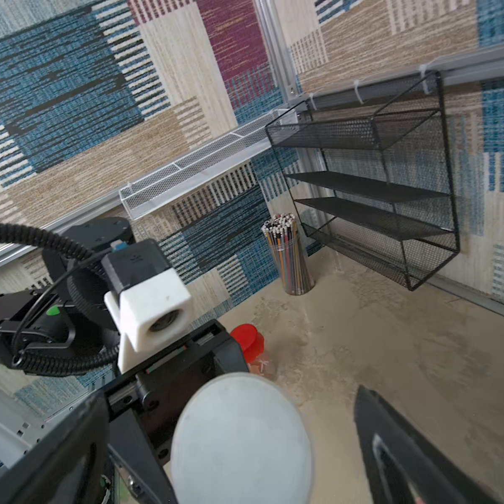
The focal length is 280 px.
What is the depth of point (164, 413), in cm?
18.3
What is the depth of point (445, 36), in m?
0.396
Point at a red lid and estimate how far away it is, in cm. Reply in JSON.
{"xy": [244, 333], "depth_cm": 55.0}
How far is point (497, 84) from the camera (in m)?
0.379
